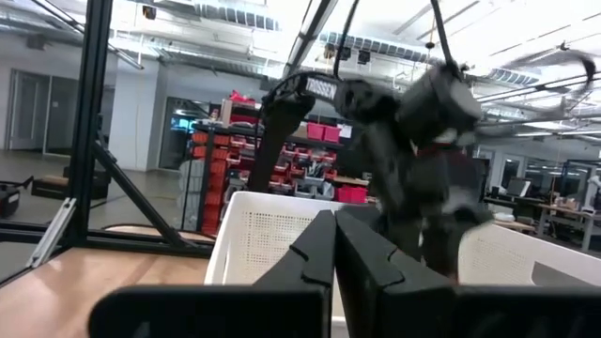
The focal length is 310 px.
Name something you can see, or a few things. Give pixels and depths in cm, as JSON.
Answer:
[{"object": "wooden counter", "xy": [104, 283], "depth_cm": 52.3}, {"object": "perforated white tub", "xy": [273, 248], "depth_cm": 40.3}]

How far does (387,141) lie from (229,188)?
2.035m

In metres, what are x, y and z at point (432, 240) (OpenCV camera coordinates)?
(0.129, 0.069, 0.300)

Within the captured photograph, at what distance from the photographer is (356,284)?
0.238 feet

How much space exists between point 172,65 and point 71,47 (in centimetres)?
139.0

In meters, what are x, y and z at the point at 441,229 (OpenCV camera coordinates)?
(0.137, 0.058, 0.298)

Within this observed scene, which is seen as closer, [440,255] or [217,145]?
[440,255]

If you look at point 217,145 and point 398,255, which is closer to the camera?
point 398,255

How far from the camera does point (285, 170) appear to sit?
222.3 centimetres

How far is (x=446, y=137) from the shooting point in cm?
31.2

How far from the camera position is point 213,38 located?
3889 millimetres

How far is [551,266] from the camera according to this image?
0.336 meters

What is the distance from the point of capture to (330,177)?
2138 millimetres

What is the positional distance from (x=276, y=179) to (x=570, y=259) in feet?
6.423

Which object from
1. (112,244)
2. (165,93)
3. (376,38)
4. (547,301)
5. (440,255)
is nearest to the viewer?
(547,301)

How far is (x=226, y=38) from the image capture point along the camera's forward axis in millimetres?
3911

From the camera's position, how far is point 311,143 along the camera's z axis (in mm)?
2111

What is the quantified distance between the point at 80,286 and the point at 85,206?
0.682ft
